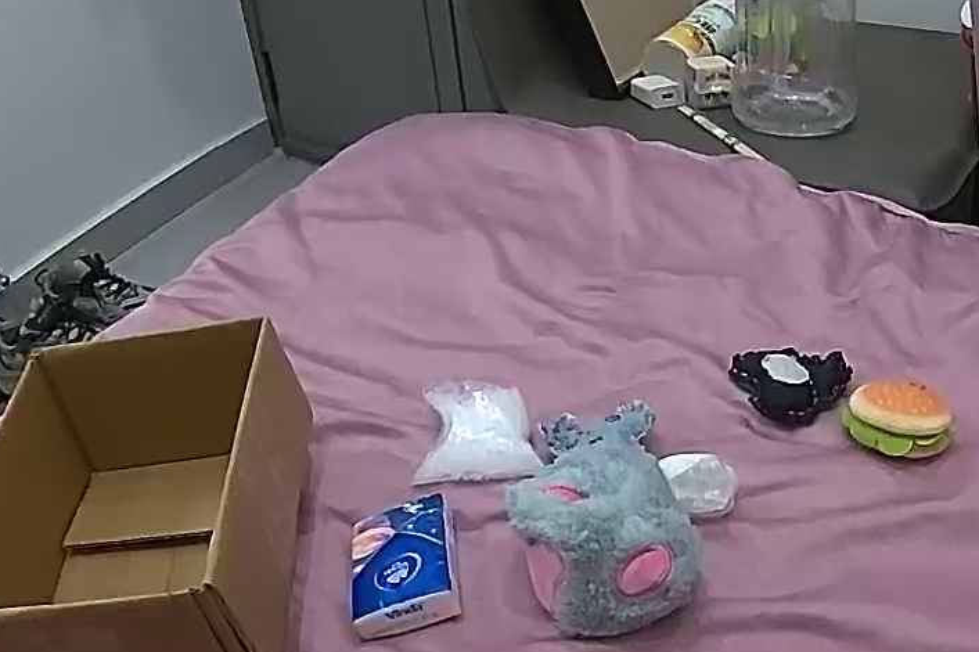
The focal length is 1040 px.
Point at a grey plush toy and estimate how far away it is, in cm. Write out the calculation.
Position in the image: (612, 550)
Opposite edges: (526, 551), (673, 494)
Apparent size = sqrt((673 - 526)^2 + (551 - 494)^2) = 158 px
Physical size ≈ 7.0 cm
Depth = focal length * physical size / apparent size = 1040 * 7.0 / 158 = 46.1 cm
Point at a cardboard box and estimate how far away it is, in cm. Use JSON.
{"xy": [151, 607], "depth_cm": 40.4}
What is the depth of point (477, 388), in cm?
59.5
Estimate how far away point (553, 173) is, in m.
0.79
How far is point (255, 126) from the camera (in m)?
1.87
